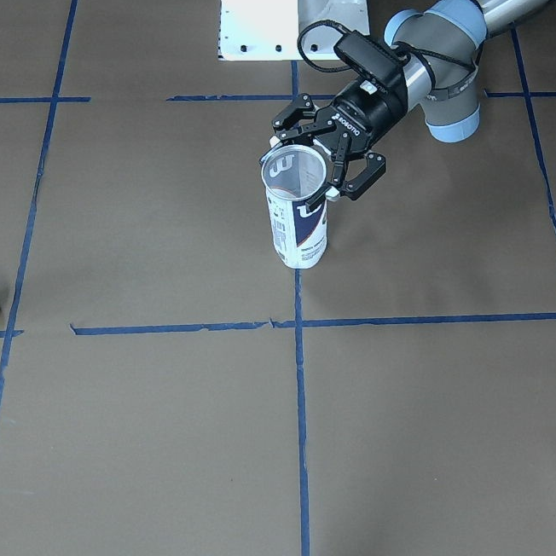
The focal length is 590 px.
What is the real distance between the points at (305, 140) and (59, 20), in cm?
61.5
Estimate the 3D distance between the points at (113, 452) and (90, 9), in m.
0.771
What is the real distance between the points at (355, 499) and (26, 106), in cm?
79.8
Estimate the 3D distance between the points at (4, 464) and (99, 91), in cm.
58.5
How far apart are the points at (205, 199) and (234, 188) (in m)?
0.047
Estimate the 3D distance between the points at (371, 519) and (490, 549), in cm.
15.1
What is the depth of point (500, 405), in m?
0.800
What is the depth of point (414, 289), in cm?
86.0
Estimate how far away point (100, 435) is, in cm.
75.9
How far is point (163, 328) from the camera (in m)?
0.823
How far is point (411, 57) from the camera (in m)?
0.704
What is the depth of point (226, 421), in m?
0.776
